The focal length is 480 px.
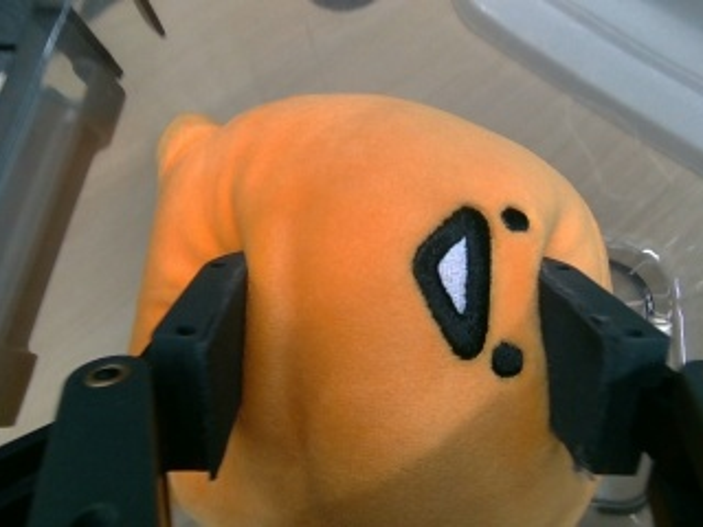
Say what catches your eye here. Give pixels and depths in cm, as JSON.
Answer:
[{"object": "orange plush toy", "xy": [350, 220], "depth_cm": 9.3}]

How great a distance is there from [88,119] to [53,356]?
0.140 metres

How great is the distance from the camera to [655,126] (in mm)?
240

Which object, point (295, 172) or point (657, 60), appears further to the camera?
point (657, 60)

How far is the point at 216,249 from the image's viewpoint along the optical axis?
0.117 metres

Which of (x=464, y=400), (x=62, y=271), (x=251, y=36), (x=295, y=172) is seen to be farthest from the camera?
(x=251, y=36)

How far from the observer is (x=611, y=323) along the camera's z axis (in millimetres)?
74

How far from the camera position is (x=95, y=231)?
0.232m

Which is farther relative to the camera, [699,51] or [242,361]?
[699,51]

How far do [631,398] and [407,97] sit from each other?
8.25 inches

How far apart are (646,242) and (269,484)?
0.206m

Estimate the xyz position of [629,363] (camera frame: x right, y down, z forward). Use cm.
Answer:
(4.0, 1.5, 7.0)

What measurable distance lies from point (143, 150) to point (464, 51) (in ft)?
0.589

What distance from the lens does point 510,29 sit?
10.36 inches

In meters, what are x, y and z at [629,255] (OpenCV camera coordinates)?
(0.127, -0.004, 0.219)

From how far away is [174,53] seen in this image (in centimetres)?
26.7

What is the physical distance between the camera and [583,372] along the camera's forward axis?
7.6cm

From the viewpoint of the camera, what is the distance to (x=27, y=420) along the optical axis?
204mm
